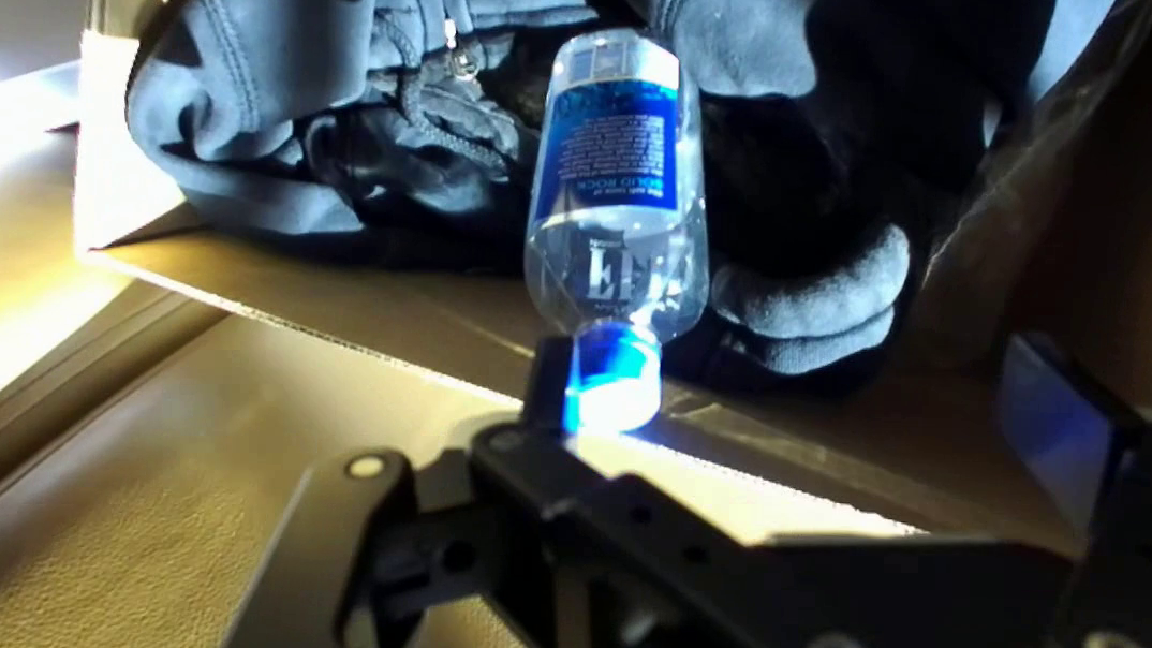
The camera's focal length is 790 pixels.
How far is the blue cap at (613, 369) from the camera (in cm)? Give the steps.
Real size ≈ 3.6 cm
Endpoints: (612, 433), (615, 322)
Apparent size = √((615 − 612)² + (433 − 322)²) = 111 px
Distance = focal length × real size ÷ apparent size = 790 × 3.6 ÷ 111 = 25.6 cm
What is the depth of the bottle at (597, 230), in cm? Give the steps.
Real size ≈ 6.2 cm
Endpoints: (528, 230), (705, 230)
Apparent size = 705 − 528 = 177 px
Distance = focal length × real size ÷ apparent size = 790 × 6.2 ÷ 177 = 27.7 cm
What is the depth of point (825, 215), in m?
0.33
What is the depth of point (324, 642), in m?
0.08
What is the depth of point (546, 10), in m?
0.35
